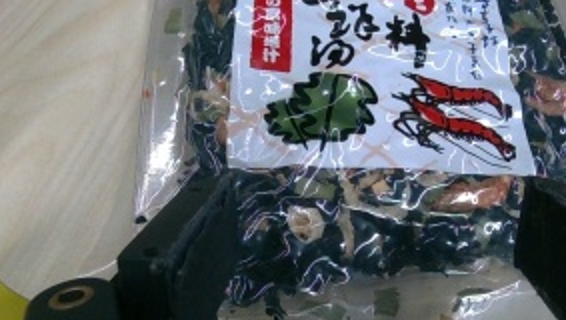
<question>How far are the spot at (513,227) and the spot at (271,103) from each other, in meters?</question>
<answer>approximately 0.086 m</answer>
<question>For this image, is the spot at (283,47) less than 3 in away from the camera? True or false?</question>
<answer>false</answer>
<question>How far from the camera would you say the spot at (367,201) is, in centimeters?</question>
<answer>approximately 12.7 cm</answer>
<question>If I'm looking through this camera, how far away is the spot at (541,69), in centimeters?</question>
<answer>approximately 15.0 cm</answer>
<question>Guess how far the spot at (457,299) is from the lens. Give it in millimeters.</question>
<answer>approximately 128 mm</answer>
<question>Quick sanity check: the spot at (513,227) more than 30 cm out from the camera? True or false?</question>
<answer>false</answer>
